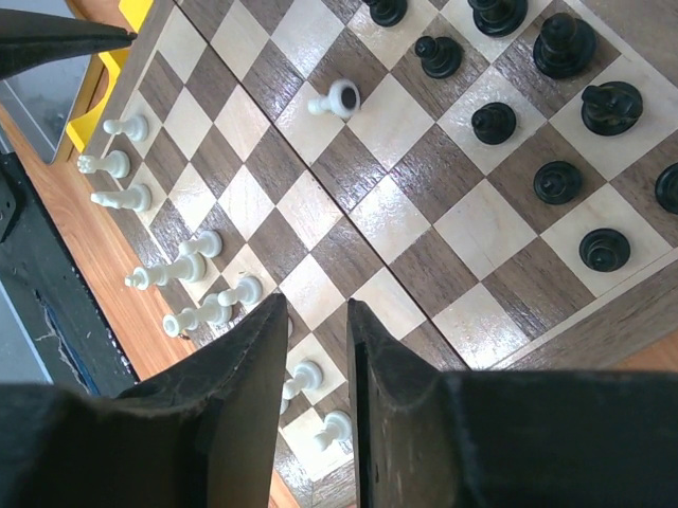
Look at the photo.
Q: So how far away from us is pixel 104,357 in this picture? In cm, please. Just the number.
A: 39.3
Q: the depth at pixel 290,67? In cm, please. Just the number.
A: 21.9
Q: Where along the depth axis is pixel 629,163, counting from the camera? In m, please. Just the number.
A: 0.156
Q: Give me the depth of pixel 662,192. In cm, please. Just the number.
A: 14.8
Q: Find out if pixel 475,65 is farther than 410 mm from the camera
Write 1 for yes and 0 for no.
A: 0
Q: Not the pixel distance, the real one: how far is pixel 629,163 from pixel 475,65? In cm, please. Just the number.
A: 6.6
